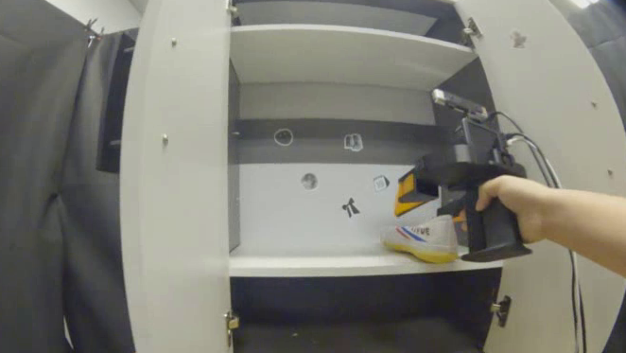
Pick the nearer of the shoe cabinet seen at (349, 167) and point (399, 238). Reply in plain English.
It's point (399, 238).
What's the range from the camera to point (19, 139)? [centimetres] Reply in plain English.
It's roughly 66.2 cm from the lens.
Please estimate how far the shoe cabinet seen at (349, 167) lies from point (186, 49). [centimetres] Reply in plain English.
The distance is about 51.5 cm.
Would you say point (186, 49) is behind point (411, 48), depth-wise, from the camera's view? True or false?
False.
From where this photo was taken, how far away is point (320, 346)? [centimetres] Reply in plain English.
About 49.5 cm.
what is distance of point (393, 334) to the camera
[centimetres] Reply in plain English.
It's roughly 54.6 cm from the lens.
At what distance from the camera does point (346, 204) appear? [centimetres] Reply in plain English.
I'd say 70.9 cm.
